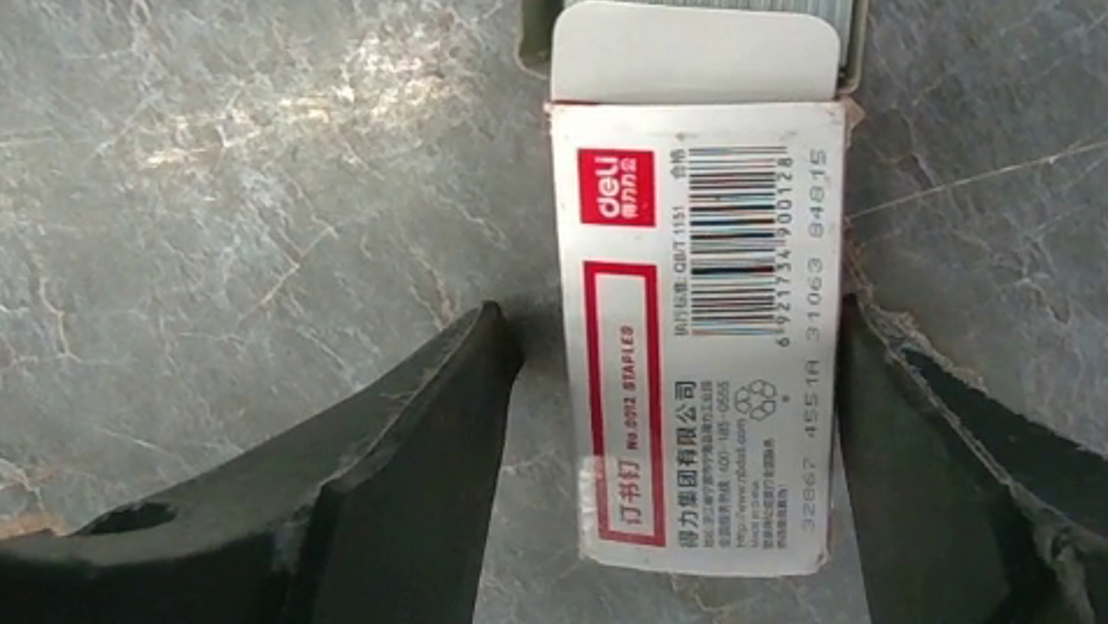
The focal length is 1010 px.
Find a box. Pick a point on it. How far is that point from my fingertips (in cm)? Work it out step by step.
Where the fingertips would meet: at (668, 326), depth ≈ 15.0 cm
Box: at (694, 110), depth ≈ 12.1 cm
Forward = object depth − fingertip depth = 12.1 − 15.0 = -2.9 cm
Right of the fingertips ≈ 0.3 cm
Down from the fingertips ≈ -2.9 cm
Straight-line distance = √(forward² + right² + down²) = √((-2.9)² + 0.3² + (-2.9)²) = 4.1 cm
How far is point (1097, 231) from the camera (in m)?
0.148
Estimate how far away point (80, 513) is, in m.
0.165
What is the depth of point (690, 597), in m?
0.170
